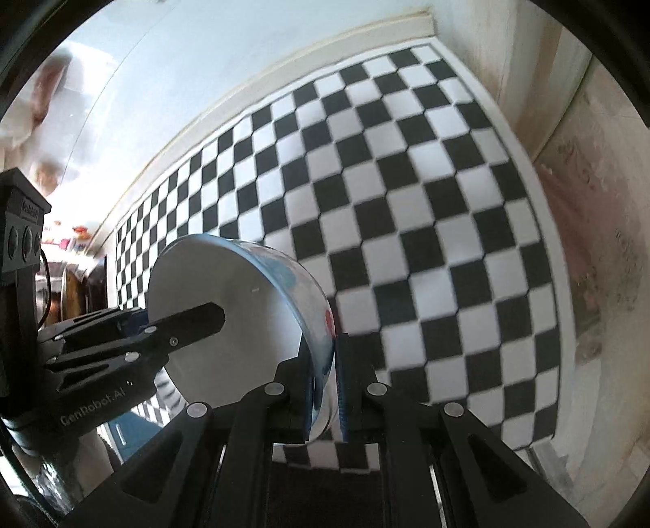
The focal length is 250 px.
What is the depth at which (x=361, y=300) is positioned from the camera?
25.1 centimetres

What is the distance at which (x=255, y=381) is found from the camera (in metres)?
0.16

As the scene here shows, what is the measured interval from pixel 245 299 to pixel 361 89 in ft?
0.96

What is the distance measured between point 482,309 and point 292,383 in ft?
0.66

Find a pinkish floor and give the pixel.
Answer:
(601, 227)

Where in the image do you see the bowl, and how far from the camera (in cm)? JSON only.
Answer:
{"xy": [228, 308], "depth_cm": 15.0}

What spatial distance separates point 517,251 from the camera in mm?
189

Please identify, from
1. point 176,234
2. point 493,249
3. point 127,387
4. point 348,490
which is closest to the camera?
point 127,387

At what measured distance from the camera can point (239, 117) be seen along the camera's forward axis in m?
0.34

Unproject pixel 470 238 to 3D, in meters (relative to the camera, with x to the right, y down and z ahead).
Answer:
(0.139, -0.037, 0.210)

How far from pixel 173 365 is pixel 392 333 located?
0.19 metres

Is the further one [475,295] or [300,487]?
[300,487]

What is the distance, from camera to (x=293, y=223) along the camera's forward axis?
0.937 ft

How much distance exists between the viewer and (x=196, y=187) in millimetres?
365

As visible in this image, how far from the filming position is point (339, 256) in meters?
0.26

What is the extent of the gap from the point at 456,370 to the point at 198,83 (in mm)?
506

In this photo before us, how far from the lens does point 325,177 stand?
0.27m

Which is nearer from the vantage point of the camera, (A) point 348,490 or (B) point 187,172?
(A) point 348,490

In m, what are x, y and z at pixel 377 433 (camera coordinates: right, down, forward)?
(0.016, 0.046, 0.063)
